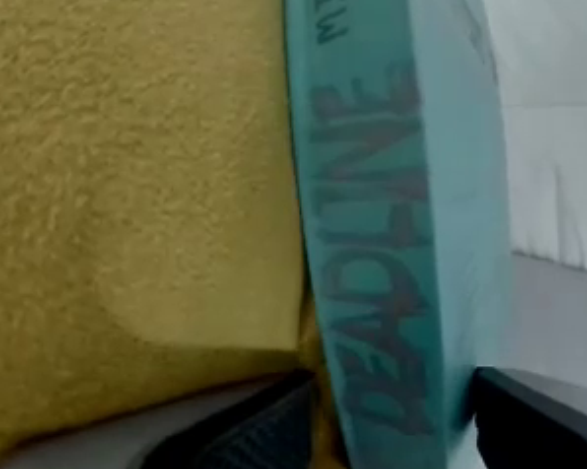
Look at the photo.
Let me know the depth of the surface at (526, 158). 19.1 centimeters.
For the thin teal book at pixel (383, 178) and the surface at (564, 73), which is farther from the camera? The surface at (564, 73).
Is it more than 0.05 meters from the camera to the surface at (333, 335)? Yep.
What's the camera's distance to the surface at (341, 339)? 7.0 centimeters.
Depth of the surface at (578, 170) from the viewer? 17.9 centimeters.
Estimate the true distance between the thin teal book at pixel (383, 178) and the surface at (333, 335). 4.0 centimeters.
